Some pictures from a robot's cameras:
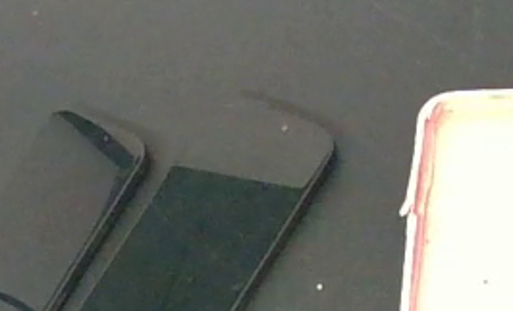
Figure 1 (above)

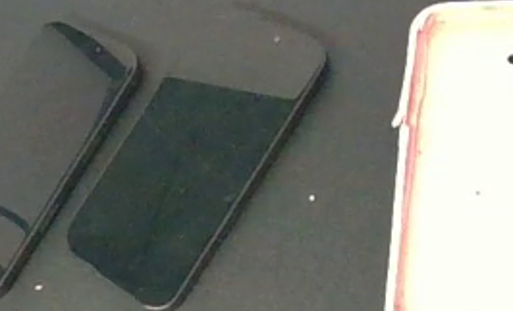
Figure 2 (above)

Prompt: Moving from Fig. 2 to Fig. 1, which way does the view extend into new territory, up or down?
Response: up

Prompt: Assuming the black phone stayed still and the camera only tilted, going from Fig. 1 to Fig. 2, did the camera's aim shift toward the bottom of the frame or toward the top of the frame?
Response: toward the bottom of the frame

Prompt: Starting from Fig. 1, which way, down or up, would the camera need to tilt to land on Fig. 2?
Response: down

